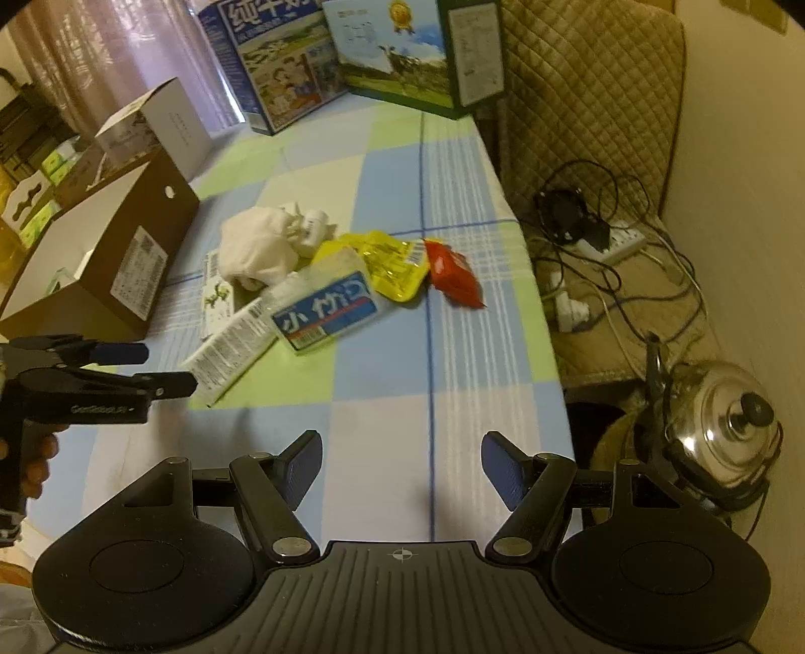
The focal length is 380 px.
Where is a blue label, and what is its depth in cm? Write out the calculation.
Location: (345, 303)
Endpoints: (284, 334), (369, 290)
Size in pixels = √((369 - 284)² + (334 - 290)²) = 96 px
Actual size ≈ 7.5 cm
Distance = focal length × actual size / size in pixels = 380 × 7.5 / 96 = 29.7 cm
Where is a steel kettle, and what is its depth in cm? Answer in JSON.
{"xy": [711, 432], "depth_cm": 33.8}
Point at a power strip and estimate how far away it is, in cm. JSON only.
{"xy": [624, 241], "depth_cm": 66.4}
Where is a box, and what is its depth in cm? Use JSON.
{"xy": [428, 55], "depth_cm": 39.3}
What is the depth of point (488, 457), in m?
0.123
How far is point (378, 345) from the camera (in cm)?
30.1
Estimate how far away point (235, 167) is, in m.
0.529
